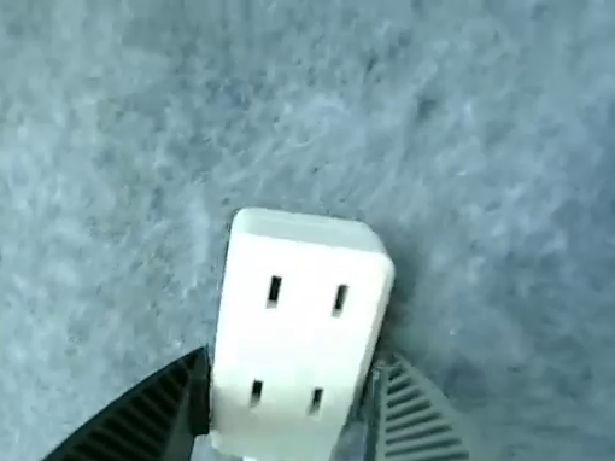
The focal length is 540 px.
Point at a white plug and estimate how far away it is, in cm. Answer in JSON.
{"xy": [308, 278], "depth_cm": 10.0}
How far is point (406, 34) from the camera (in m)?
0.098
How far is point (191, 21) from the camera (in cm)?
10.0
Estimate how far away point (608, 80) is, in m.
0.097
